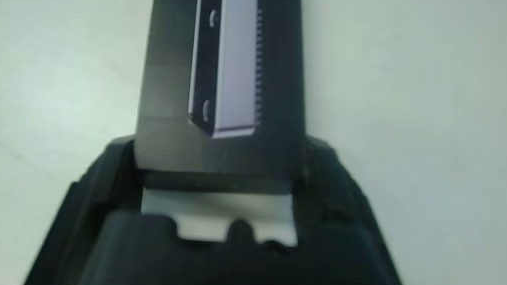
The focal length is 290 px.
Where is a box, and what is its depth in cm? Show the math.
Pixel: (221, 124)
Edge pixels: (146, 58), (301, 58)
Size in pixels = 301 - 146 = 155 px
Real size ≈ 5.2 cm
Distance from the camera = focal length × real size / size in pixels = 290 × 5.2 / 155 = 9.7 cm
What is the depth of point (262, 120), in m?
0.094
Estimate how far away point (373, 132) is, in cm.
13.2
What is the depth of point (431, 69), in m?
0.141
